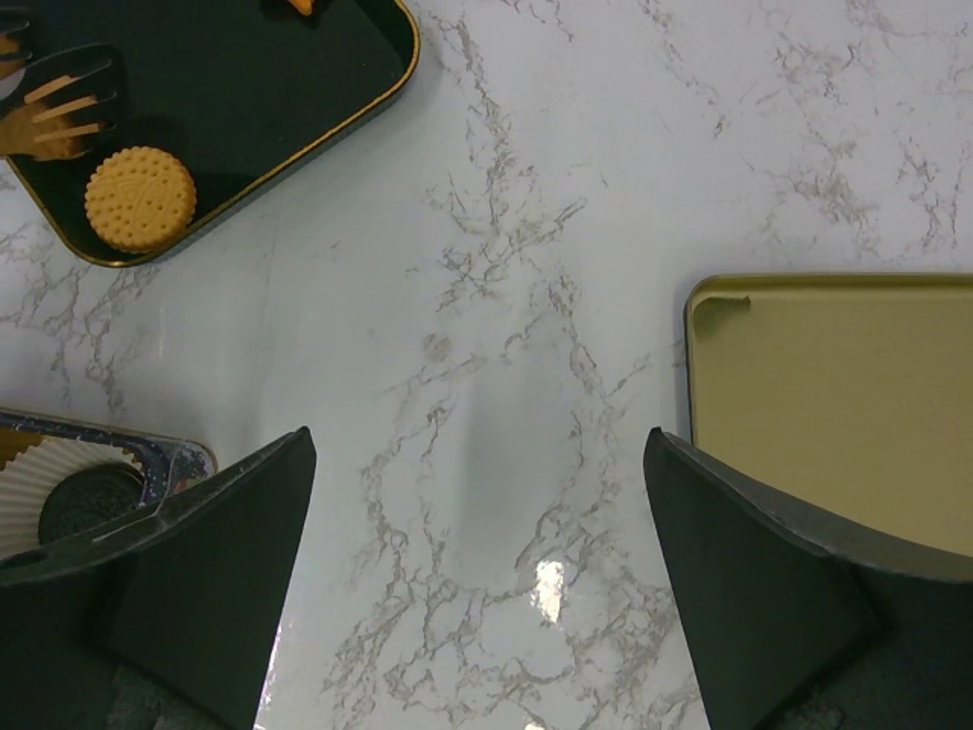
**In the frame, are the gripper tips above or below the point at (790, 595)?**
above

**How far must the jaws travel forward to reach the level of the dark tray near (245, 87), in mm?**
206

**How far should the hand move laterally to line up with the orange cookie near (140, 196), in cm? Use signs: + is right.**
-14.9

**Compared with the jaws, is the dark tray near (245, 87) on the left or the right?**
left

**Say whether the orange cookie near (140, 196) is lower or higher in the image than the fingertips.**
higher

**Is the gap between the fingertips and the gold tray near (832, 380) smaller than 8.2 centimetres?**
no

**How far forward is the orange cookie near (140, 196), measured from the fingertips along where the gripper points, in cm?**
14.7

